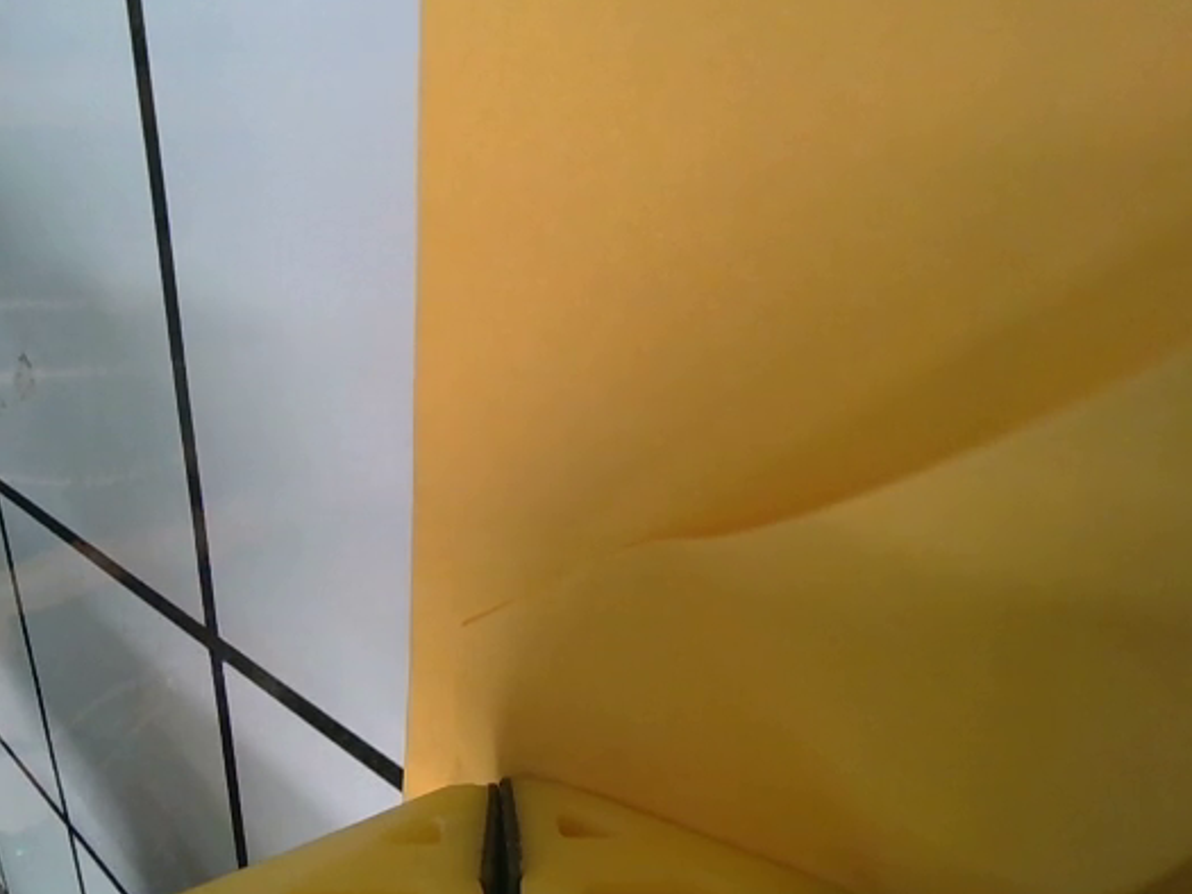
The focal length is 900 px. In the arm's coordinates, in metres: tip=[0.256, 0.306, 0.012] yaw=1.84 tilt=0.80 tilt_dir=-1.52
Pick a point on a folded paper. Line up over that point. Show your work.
Folded paper: at (782, 352)
Spot straight below the gripper: (522, 816)
Error right in the image ≈ 0.026 m
Error up in the image ≈ 0.052 m
Image right, in the arm's axes = (cos(yaw), sin(yaw)) = (cos(1.84), sin(1.84)) = (-0.266, 0.964)
Image up, in the arm's axes = (-sin(yaw), cos(yaw)) = (-0.964, -0.266)
Move = error right × image right + error up × image up = 0.026 × (-0.266, 0.964) + 0.052 × (-0.964, -0.266) = (-0.057, 0.011) m
New position = tip + move = (0.256, 0.306) + (-0.057, 0.011) = (0.199, 0.317) m
Distance to move = √((-0.057)² + 0.011²) = 0.058 m
Lined up already (within 0.02 m)? 0.058 ≥ 0.02, so no
